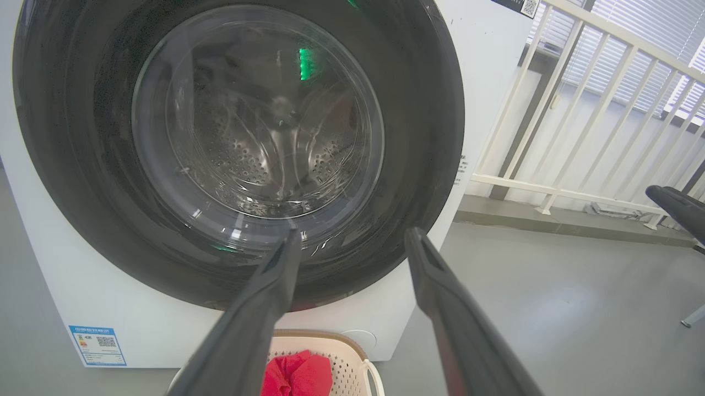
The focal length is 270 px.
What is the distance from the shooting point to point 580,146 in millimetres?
1405

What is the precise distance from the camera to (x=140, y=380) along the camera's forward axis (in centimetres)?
46.6

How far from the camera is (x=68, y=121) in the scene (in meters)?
0.253

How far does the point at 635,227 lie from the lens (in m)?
1.561

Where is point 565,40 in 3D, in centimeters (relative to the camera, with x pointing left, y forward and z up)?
(-102.8, 124.7, 73.1)

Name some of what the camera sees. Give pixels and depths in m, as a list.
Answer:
- door (237,137): 0.364 m

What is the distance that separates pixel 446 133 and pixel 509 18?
0.160m

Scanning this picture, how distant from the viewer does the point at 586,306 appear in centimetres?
93.7

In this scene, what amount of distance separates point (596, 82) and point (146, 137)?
1.876 m

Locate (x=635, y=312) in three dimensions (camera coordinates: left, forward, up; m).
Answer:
(-1.056, 0.942, -0.451)

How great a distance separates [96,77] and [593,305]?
1426 millimetres

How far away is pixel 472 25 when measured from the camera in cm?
30.9

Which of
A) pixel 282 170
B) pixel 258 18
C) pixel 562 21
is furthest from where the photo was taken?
pixel 562 21

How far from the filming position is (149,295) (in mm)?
391

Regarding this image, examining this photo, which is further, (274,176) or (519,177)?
(519,177)

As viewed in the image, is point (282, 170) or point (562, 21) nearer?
point (282, 170)

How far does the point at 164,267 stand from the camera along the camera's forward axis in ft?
1.108

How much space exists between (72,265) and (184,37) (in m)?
0.340
